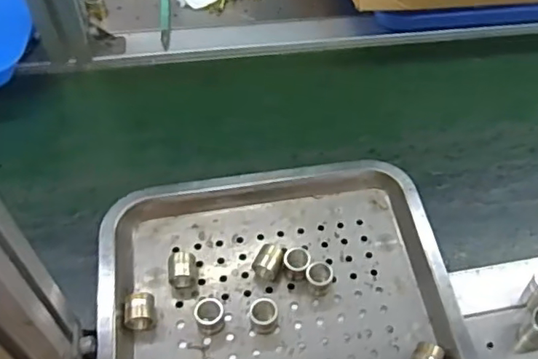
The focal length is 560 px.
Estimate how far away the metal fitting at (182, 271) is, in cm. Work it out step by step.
Edges: (181, 251), (181, 291)
Actual size: about 3.0 cm
Size in the image = 291 - 251 = 40 px
Depth = focal length * actual size / size in the image = 560 * 3.0 / 40 = 42.0 cm
